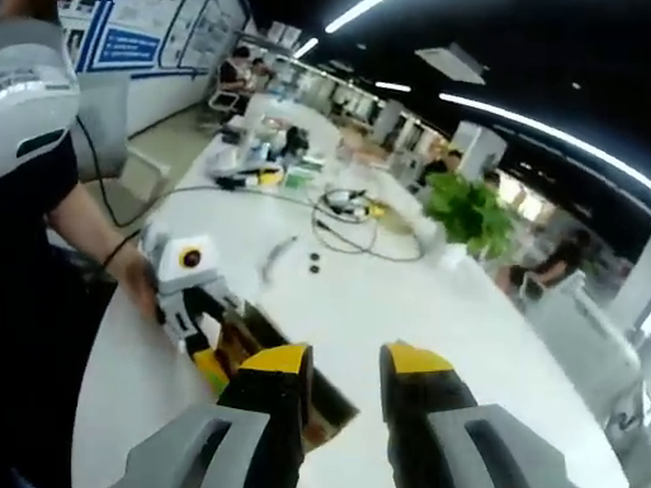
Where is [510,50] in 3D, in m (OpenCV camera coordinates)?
(2.080, -2.177, 1.897)

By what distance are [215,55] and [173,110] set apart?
152.7 centimetres

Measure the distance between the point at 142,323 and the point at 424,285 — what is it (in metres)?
0.676

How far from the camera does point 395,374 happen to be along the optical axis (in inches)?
3.51

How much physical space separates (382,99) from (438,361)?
5.732 m

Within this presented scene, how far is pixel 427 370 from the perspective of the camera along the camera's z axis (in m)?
0.087

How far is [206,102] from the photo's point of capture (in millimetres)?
4366

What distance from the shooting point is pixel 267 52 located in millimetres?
4277

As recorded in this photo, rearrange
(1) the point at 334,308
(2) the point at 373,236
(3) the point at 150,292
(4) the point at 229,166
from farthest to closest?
(2) the point at 373,236 → (4) the point at 229,166 → (1) the point at 334,308 → (3) the point at 150,292

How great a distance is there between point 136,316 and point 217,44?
5110 mm

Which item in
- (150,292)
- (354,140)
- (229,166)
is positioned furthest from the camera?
(354,140)

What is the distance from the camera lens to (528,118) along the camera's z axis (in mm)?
2933

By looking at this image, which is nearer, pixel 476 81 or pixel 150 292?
pixel 150 292

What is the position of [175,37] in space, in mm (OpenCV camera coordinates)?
(-1840, -2373, 2096)

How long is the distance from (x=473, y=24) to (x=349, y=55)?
10.549 ft

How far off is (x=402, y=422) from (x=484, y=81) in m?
4.151

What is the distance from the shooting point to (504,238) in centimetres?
73.3

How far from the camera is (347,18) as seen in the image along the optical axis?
9.545 ft

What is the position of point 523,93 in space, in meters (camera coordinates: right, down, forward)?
(2.739, -2.066, 2.544)

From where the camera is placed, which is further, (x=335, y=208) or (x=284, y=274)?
(x=335, y=208)

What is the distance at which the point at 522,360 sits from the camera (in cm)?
57.6

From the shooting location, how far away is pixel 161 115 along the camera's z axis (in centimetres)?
293.0

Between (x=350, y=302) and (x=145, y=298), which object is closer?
(x=145, y=298)
